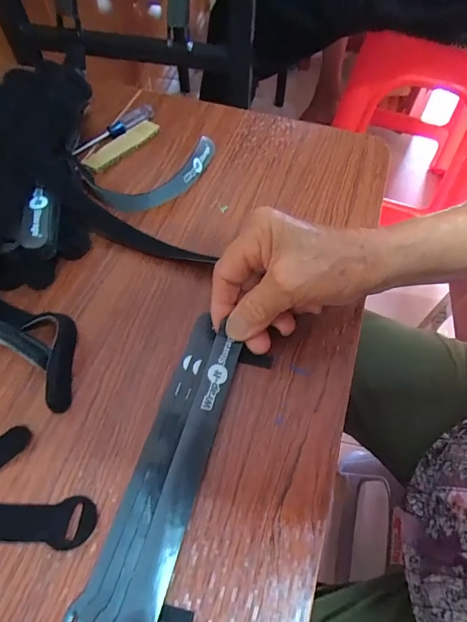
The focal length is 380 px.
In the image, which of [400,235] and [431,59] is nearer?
[400,235]

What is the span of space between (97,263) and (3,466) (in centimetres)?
15.9

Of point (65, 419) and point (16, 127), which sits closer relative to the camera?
point (65, 419)

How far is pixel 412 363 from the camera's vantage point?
38.2cm

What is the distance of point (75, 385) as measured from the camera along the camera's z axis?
261 mm

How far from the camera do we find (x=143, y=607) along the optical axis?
0.196 m

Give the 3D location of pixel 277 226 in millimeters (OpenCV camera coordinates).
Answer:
(26, -51, 228)

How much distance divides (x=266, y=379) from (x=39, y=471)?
0.499 feet

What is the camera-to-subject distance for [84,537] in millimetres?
210

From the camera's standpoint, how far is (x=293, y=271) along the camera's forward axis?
0.219m

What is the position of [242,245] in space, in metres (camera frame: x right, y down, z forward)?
(0.006, -0.041, 0.239)

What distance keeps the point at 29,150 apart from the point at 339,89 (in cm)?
91.3

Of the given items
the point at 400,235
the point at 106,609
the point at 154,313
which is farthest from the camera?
the point at 154,313

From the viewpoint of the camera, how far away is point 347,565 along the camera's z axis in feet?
1.893

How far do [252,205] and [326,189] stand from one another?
72mm

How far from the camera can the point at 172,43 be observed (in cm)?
55.2

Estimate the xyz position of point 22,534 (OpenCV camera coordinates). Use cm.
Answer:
(-11.8, 12.5, 21.2)

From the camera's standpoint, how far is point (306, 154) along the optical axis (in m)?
0.385

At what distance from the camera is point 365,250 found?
22.0 centimetres

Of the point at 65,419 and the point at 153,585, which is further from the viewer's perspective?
the point at 65,419

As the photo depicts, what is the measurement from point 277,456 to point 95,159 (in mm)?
322

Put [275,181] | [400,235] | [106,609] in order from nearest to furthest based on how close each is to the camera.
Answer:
[106,609] < [400,235] < [275,181]

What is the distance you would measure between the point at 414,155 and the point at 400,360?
0.986 m
